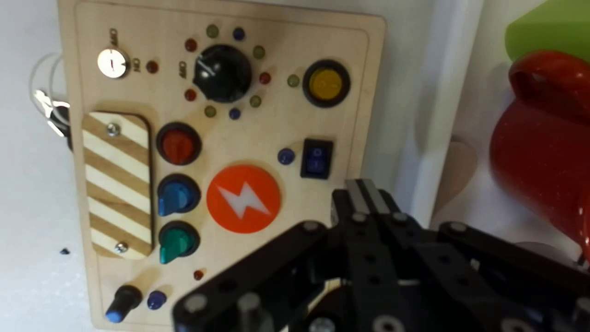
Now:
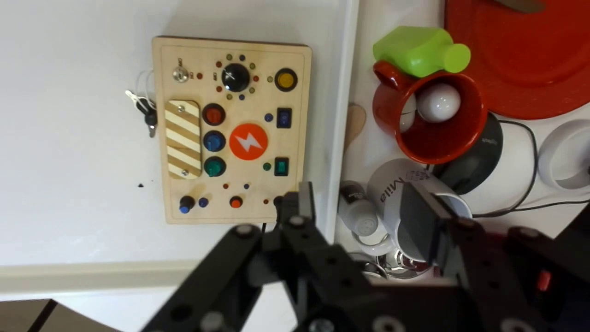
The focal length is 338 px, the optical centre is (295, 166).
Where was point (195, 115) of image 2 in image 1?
[141, 143]
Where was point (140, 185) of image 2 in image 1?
[64, 251]
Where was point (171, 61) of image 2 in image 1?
[96, 34]
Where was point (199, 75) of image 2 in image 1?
[151, 66]
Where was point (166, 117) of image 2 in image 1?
[85, 144]
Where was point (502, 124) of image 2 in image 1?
out of view
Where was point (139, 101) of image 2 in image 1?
[55, 111]
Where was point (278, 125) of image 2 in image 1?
[304, 173]
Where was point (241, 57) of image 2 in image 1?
[238, 33]
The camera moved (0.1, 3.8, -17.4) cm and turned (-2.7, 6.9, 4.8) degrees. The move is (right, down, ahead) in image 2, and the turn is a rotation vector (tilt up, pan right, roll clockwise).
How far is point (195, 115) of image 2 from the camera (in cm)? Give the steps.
Same point in image 1: (141, 143)
Lens distortion: small
Corrected for the turn = (141, 143) rotated by (2.7, -6.9, -4.8) degrees = (86, 141)
Parallax in x = 86 - 195 = -109 px
Pixels from centre = 86 - 295 = -209 px
Depth = (focal length × move right - pixels from centre × move ahead) / parallax = (338 × 0.1 - (-209) × (-17.4)) / (-109) = (33.8 - 3636.6) / (-109) = -3602.8 / (-109) = 33.1 cm
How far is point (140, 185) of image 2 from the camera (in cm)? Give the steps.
Same point in image 1: (64, 251)
Lens distortion: small
Corrected for the turn = (64, 251) rotated by (2.7, -6.9, -4.8) degrees = (11, 264)
Parallax in x = 11 - 140 = -129 px
Pixels from centre = 11 - 295 = -284 px
Depth = (focal length × move right - pixels from centre × move ahead) / parallax = (338 × 0.1 - (-284) × (-17.4)) / (-129) = (33.8 - 4941.6) / (-129) = -4907.8 / (-129) = 38.0 cm
